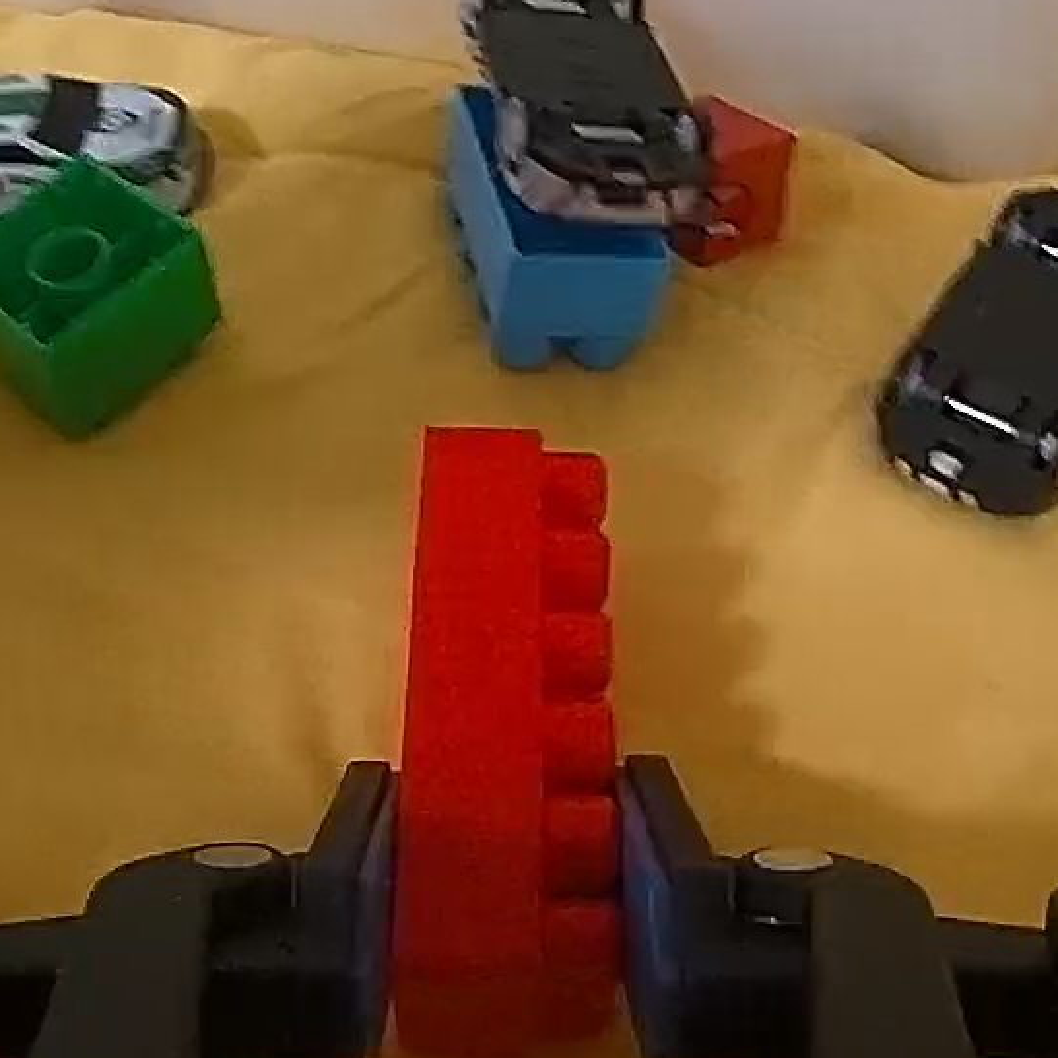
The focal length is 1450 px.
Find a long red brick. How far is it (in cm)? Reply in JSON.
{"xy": [501, 705], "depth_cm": 13.8}
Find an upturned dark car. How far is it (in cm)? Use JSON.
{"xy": [579, 84], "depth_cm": 21.6}
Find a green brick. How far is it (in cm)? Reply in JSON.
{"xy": [80, 299], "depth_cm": 21.0}
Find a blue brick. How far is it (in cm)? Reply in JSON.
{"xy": [554, 247], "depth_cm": 20.8}
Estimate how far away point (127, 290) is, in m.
0.206
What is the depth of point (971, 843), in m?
0.163
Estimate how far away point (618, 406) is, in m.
0.216
